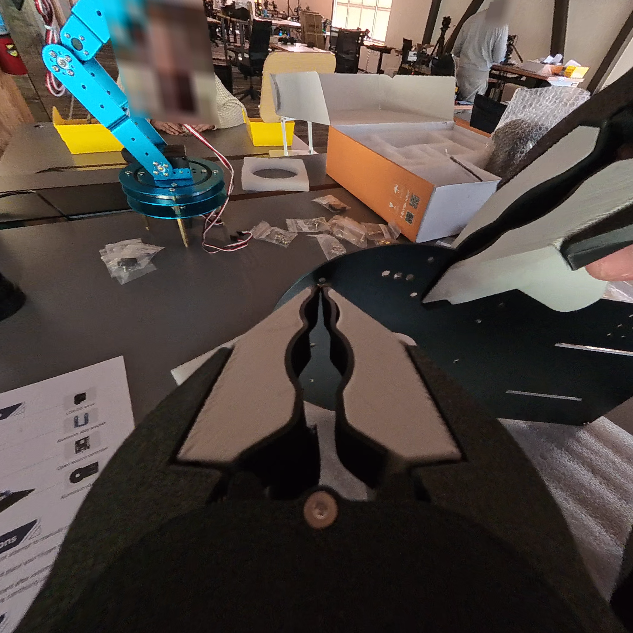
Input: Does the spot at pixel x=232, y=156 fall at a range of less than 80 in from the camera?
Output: Yes
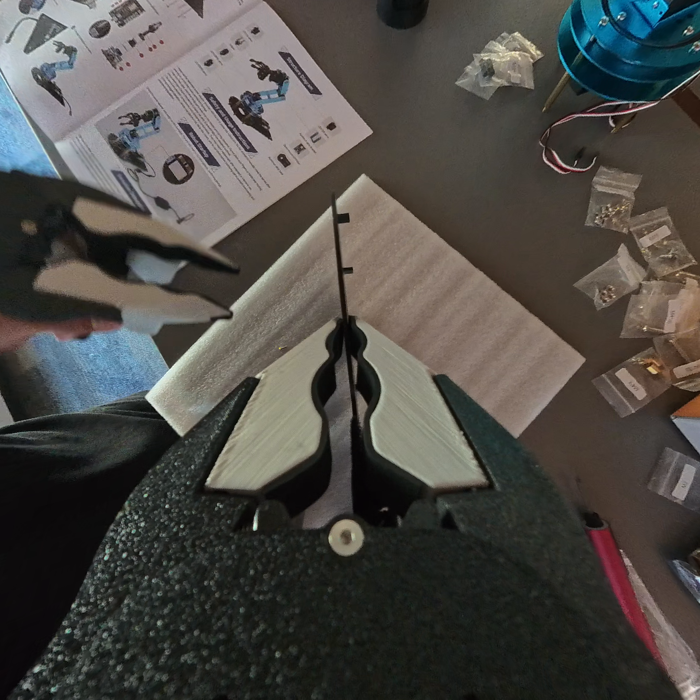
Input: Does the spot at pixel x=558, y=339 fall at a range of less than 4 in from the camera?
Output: No
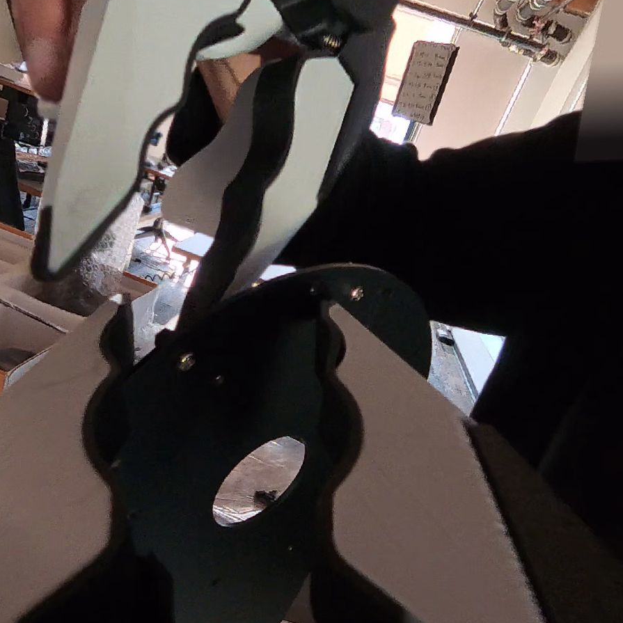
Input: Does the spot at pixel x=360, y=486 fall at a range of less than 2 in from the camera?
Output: No
